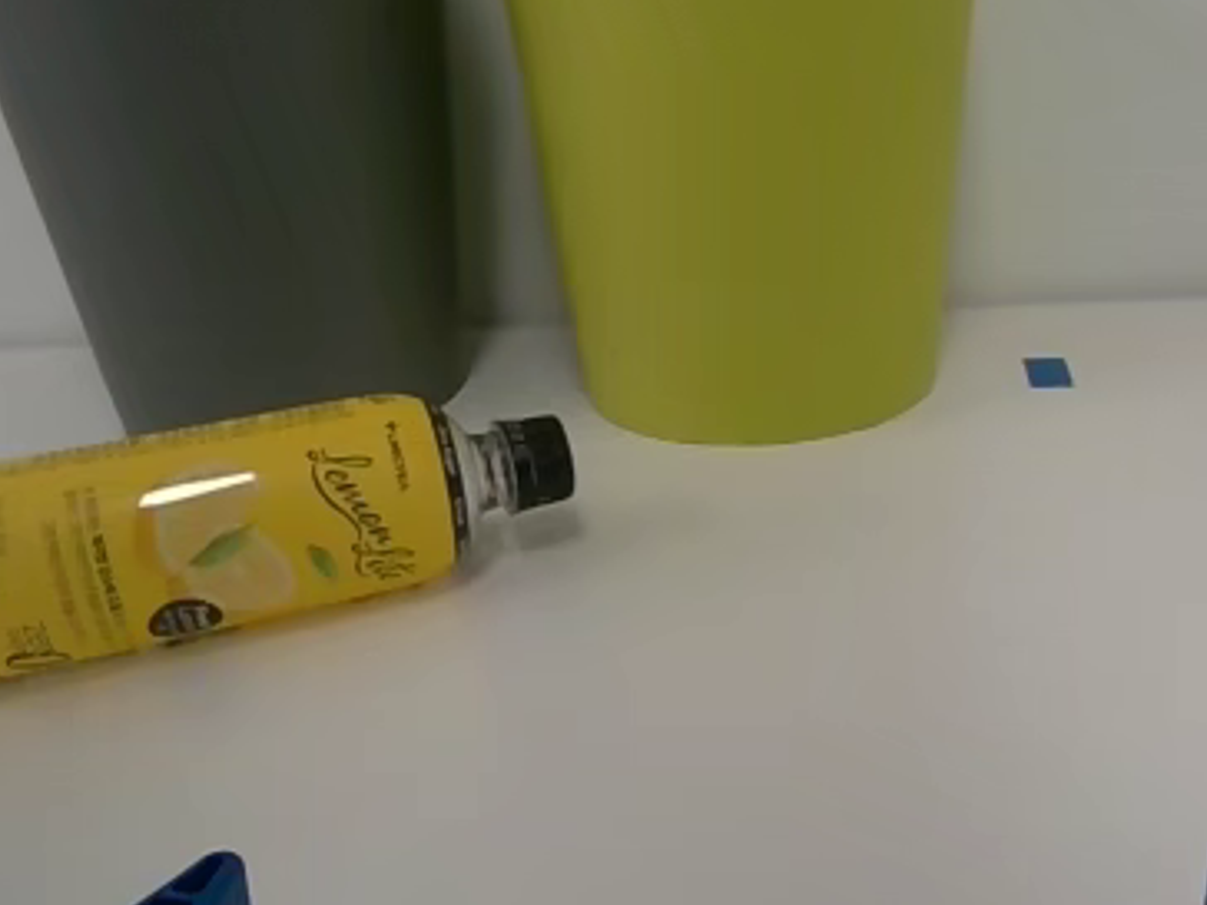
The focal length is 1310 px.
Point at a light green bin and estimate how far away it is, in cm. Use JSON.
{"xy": [747, 101], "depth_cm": 45.7}
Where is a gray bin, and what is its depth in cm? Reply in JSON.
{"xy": [227, 120], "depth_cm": 47.8}
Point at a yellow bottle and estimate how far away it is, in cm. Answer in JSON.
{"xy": [227, 538], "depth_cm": 38.3}
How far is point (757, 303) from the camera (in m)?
0.50
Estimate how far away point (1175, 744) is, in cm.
33.4
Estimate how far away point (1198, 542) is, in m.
0.43
